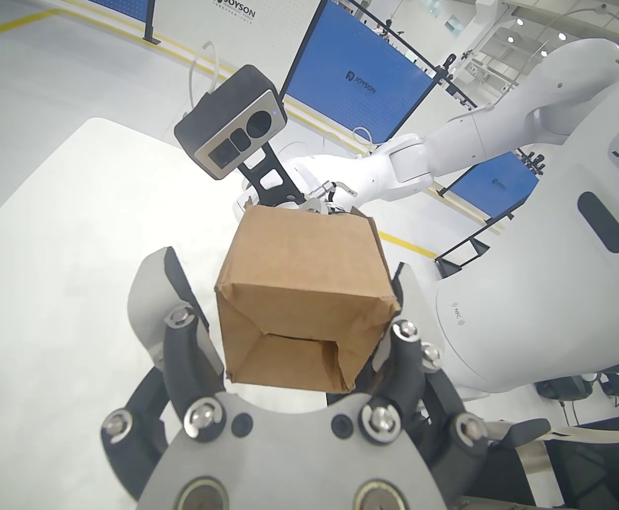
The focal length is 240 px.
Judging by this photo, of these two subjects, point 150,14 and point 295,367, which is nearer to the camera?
point 295,367

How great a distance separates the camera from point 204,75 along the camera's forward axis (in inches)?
90.06

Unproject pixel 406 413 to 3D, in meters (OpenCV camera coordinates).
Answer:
(0.026, 0.043, 0.062)

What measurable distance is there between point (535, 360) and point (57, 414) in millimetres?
624

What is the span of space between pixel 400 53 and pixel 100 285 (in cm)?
325.5

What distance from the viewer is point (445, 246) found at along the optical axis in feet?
9.140

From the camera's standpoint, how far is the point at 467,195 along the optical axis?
13.001 feet

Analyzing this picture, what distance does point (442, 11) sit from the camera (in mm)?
3030

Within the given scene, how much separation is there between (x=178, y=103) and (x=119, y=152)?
1733 millimetres

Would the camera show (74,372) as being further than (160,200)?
No

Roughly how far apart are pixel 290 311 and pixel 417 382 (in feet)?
0.170

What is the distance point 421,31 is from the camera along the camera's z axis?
3.177 m

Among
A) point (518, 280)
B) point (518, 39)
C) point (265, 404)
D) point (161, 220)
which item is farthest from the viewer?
point (518, 39)

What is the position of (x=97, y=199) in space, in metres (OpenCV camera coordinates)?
(-0.399, -0.105, 0.404)

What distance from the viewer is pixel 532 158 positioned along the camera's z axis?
3.621 m

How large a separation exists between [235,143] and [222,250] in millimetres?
347

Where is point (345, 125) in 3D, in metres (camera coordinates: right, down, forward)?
(0.458, -1.656, 3.026)

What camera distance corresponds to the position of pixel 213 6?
2.024 meters

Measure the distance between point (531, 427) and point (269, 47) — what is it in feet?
10.876

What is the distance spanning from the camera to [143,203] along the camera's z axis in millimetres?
456

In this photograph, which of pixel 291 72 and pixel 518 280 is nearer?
pixel 518 280

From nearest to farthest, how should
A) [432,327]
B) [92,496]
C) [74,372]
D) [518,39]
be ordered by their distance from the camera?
[432,327] < [92,496] < [74,372] < [518,39]

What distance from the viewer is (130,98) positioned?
1535 mm
